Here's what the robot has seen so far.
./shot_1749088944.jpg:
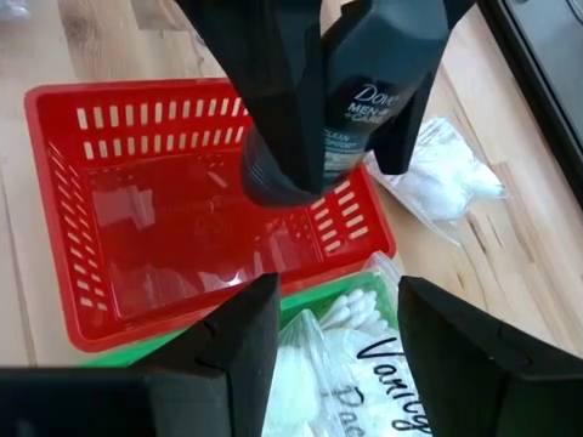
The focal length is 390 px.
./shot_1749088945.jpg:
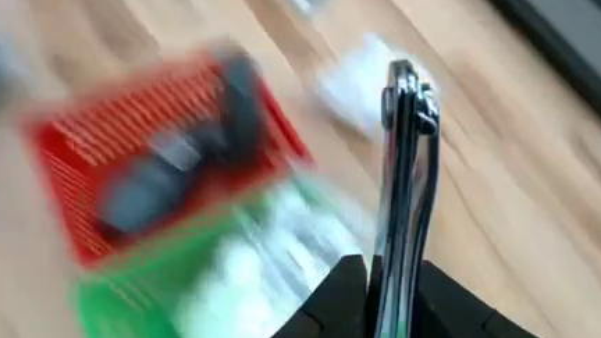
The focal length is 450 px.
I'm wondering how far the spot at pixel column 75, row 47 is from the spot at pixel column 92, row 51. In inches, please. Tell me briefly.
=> roughly 0.5 in
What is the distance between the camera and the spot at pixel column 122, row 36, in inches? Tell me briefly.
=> Maybe 16.3 in.
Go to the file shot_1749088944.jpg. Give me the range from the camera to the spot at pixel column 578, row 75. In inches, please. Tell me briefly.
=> Estimated at 85.8 in.
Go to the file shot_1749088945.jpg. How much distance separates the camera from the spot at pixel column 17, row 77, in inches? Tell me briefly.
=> It's 15.2 in away.
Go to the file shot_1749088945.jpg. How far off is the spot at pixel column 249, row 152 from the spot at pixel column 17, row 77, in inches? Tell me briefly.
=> Roughly 8.4 in in a straight line.
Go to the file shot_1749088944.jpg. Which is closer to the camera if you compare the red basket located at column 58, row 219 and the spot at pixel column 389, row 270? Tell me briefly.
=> The red basket located at column 58, row 219 is nearer.
